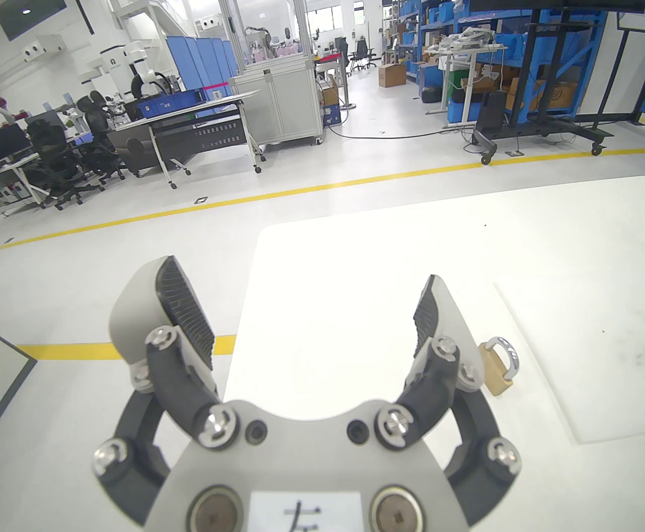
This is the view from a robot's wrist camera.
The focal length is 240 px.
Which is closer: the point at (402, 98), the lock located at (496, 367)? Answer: The lock located at (496, 367)
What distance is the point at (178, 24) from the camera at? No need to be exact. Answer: 4.1 m
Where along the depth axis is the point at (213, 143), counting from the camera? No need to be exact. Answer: 2.7 m
